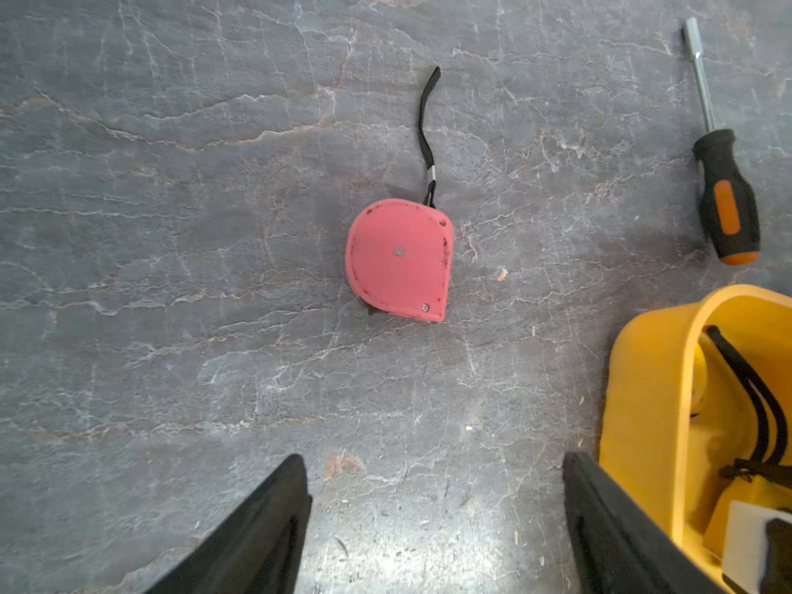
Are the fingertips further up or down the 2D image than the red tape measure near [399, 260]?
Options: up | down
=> down
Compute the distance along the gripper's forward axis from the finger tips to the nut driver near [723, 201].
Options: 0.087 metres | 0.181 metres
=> 0.181 metres
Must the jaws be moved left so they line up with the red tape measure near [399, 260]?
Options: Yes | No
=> Yes
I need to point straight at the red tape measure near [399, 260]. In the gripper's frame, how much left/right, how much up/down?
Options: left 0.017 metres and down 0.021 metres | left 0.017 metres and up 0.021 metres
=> left 0.017 metres and up 0.021 metres
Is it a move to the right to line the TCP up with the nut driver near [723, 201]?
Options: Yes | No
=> Yes
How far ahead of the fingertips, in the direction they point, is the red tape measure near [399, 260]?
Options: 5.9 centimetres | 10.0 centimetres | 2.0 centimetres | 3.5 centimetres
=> 10.0 centimetres
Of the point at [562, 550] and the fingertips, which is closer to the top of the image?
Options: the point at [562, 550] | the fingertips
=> the fingertips
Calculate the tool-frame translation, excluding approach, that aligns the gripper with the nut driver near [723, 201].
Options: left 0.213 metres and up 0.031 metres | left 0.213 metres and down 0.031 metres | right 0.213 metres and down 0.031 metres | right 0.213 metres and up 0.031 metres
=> right 0.213 metres and up 0.031 metres
